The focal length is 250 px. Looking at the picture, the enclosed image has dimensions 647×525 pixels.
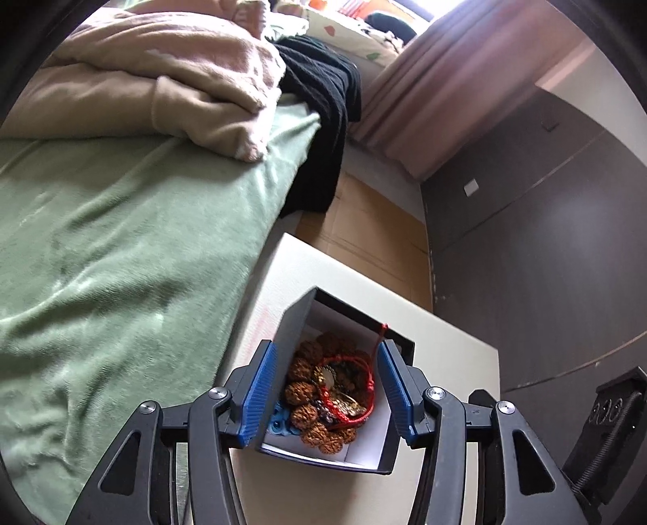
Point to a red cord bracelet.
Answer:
[352, 383]

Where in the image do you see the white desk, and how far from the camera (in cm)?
(445, 347), 31.0 cm

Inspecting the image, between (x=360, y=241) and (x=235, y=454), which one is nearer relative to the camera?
(x=235, y=454)

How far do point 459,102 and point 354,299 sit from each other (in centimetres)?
142.3

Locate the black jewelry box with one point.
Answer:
(291, 327)

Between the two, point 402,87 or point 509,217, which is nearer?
point 509,217

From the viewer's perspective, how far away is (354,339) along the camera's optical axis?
0.664 ft

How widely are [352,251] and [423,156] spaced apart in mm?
919

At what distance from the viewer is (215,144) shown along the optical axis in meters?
0.234

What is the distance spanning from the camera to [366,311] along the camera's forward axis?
26.7cm

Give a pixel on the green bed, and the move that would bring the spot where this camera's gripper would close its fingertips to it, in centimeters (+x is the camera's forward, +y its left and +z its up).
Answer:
(121, 242), offset (2.9, 17.6, 6.8)

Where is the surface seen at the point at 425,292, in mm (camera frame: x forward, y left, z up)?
(1072, -455, -54)

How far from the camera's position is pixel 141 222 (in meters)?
0.176

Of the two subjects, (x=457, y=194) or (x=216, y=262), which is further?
(x=457, y=194)

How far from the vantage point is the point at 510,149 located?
867 millimetres

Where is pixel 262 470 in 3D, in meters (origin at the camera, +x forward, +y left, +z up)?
(0.146, 0.048, -0.146)

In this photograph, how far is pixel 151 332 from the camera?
0.150 metres

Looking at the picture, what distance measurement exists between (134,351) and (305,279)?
169mm

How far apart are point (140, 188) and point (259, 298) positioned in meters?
0.167

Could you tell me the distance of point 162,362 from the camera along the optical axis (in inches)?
5.78

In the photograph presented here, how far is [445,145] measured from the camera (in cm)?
121.5
